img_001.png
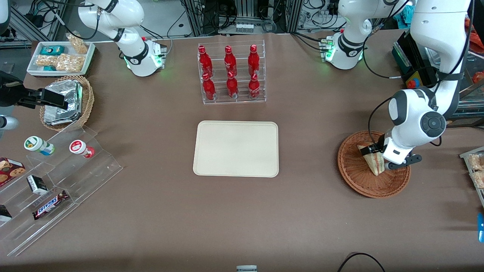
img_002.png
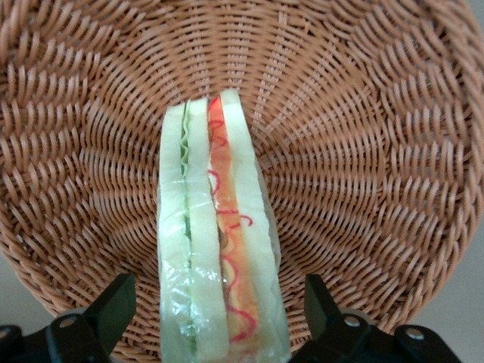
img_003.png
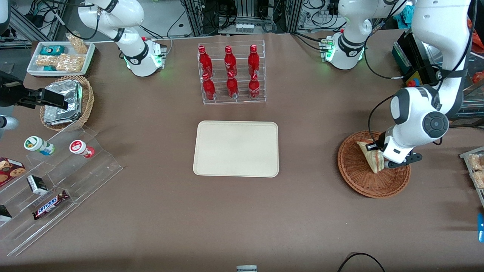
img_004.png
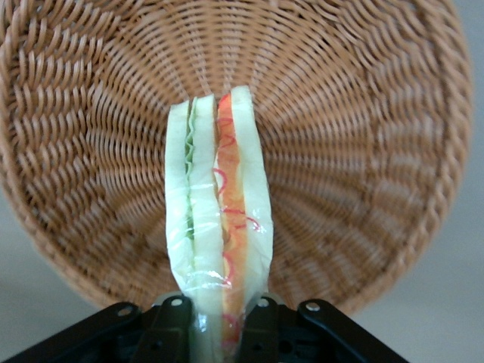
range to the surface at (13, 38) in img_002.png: 14.8 centimeters
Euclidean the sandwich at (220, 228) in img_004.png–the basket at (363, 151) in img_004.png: 14.0 centimeters
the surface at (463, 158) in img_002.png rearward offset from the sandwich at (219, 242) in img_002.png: 3.7 centimeters
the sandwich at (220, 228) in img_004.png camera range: 12.4 centimeters
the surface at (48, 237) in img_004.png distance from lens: 20.0 centimeters
